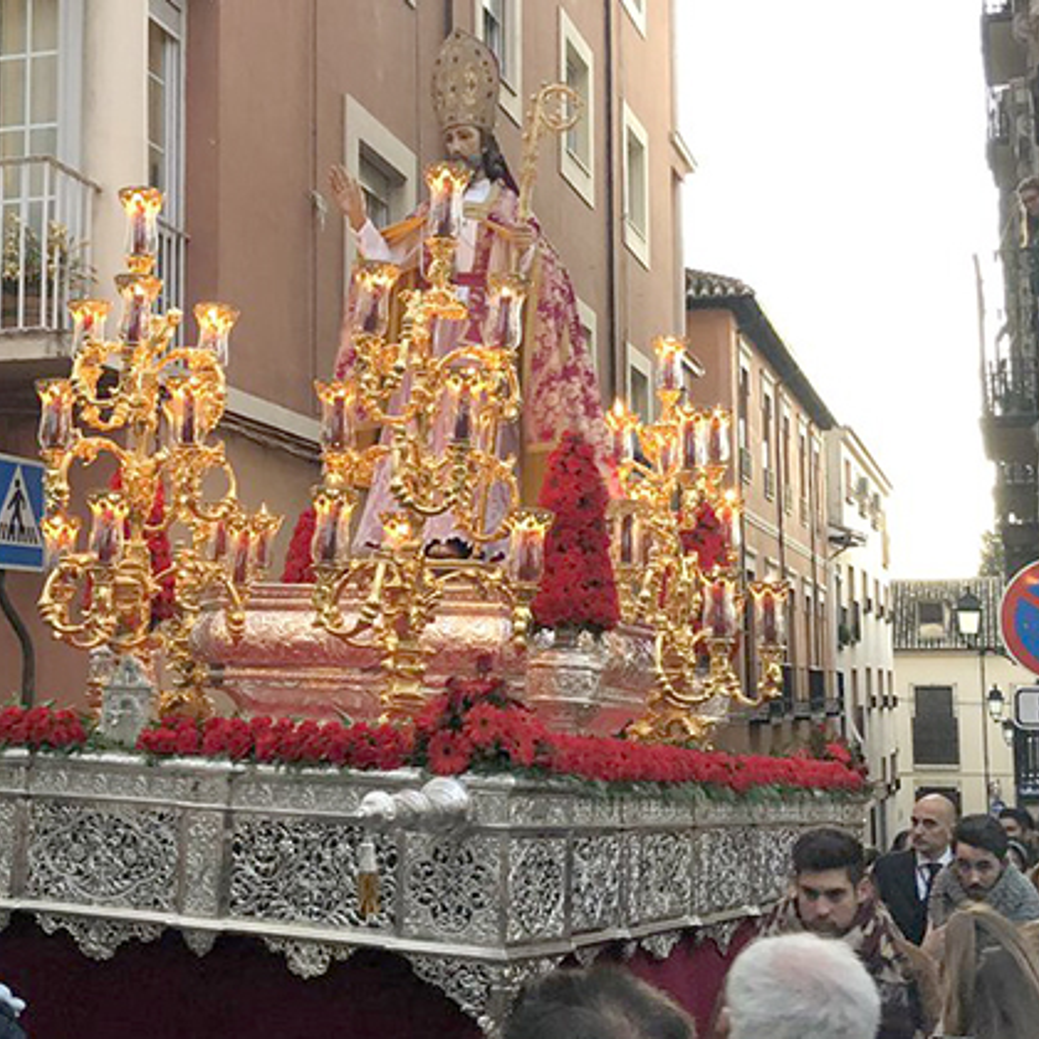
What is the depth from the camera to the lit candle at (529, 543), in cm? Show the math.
Opposite edges: (533, 511), (520, 584)
Actual size across the line of sight ≈ 30.3 cm
Apparent size = sqrt((533 - 520)^2 + (584 - 511)^2) = 74 px
Focal length ≈ 1930 px
Depth = focal length * actual size / apparent size = 1930 * 30.3 / 74 = 790.3 cm
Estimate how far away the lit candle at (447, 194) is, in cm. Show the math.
Opposite edges: (444, 162), (446, 233)
Actual size across the line of sight ≈ 28.9 cm
Apparent size = sqrt((446 - 444)^2 + (233 - 162)^2) = 71 px
Depth = focal length * actual size / apparent size = 1930 * 28.9 / 71 = 785.6 cm
